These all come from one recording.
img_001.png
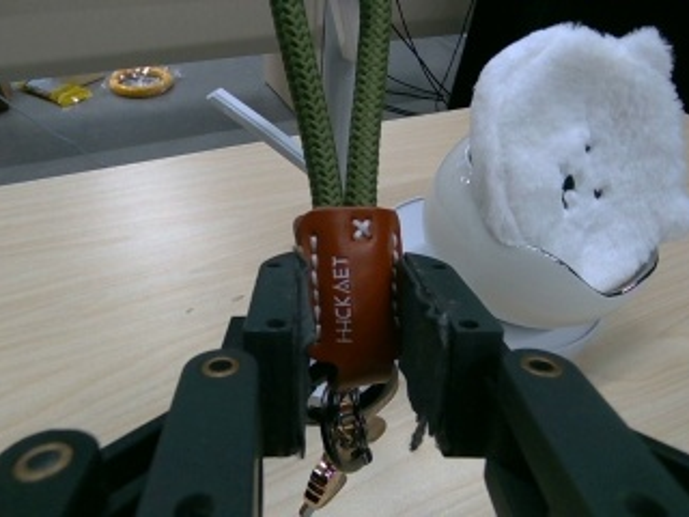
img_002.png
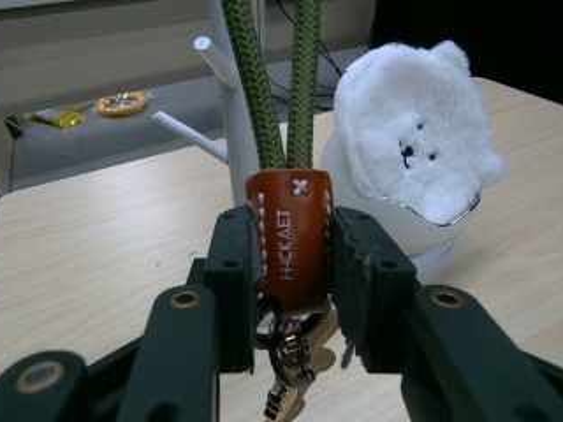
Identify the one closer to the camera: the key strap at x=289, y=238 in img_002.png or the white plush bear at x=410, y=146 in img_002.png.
key strap
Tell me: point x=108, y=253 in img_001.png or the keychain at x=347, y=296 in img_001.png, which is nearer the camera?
keychain at x=347, y=296 in img_001.png
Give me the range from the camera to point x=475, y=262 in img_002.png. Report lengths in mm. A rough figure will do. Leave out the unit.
355
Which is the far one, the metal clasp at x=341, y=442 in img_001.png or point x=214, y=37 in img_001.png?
point x=214, y=37 in img_001.png
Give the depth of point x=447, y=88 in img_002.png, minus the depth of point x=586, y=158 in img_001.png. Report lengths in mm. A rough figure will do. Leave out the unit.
40
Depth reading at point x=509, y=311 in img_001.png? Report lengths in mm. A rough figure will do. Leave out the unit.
269
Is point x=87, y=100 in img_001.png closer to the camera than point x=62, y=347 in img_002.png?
no
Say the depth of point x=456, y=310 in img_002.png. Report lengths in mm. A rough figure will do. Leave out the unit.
67
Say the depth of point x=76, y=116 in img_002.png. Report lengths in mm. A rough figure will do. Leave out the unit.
2041
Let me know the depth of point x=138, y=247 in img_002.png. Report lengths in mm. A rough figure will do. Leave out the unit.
367
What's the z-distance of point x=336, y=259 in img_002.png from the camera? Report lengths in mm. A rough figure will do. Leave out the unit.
96
